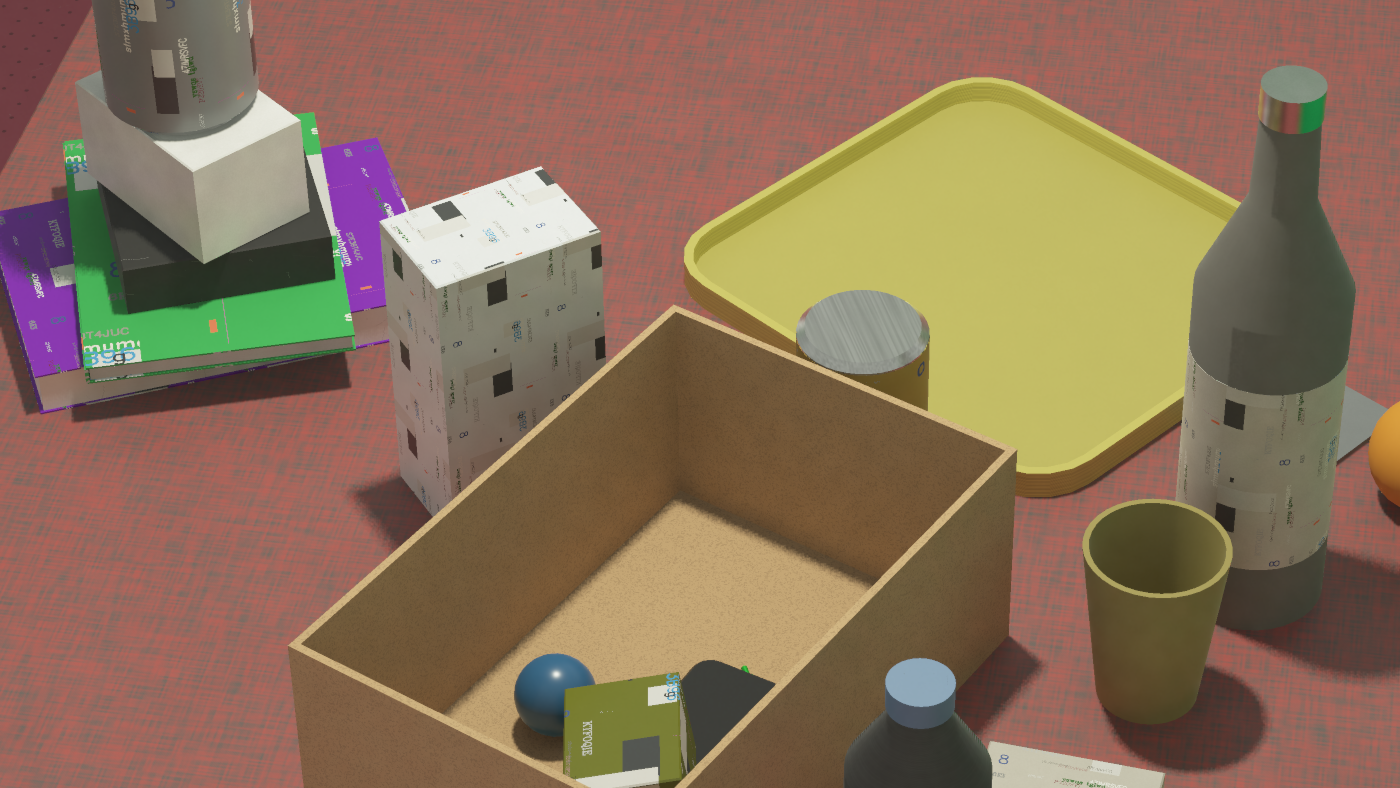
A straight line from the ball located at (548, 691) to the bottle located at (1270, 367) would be 0.4 m long.
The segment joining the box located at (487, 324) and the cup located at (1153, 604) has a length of 0.4 m.
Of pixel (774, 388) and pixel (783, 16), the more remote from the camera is pixel (783, 16).
